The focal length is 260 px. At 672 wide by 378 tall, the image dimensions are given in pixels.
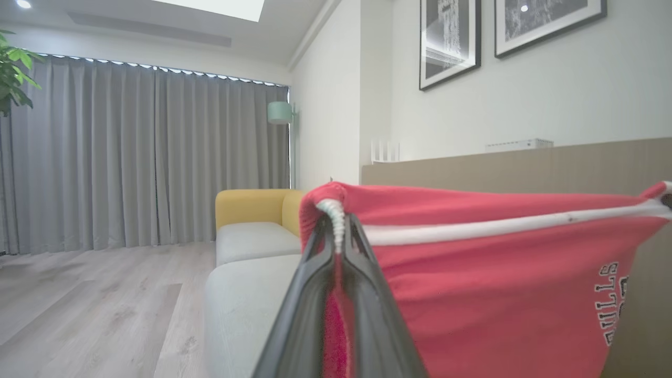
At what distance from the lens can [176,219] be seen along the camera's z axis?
118.18 inches

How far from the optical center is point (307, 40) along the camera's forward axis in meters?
2.630

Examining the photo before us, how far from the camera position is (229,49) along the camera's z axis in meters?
2.988

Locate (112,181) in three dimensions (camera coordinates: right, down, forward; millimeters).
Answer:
(-2403, -196, 2687)

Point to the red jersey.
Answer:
[499,294]

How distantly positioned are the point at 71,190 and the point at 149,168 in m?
0.752

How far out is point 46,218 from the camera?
2.462m

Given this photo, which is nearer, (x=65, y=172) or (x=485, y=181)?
(x=485, y=181)

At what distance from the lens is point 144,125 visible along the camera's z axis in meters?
2.797

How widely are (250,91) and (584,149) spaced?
3385mm

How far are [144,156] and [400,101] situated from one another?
278.7 cm

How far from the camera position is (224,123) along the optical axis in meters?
3.170

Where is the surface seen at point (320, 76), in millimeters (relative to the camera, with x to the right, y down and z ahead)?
(-148, -1189, 2460)

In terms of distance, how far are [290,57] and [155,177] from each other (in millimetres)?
2148

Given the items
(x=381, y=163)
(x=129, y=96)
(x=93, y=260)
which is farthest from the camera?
(x=129, y=96)

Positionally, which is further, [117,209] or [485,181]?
[117,209]

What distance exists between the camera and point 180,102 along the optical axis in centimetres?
294.7

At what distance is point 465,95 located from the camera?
133.9 centimetres
